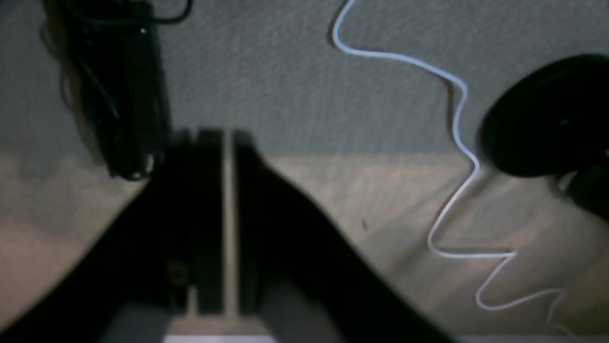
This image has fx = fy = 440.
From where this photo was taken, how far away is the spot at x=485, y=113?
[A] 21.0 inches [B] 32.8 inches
[B]
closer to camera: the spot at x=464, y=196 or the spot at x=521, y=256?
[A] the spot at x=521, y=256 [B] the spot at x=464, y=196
[B]
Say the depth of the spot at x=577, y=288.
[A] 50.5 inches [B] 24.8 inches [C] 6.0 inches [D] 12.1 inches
[A]
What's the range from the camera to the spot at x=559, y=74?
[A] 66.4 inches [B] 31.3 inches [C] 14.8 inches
[B]
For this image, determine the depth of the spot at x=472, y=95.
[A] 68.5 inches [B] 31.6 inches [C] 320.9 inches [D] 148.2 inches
[B]
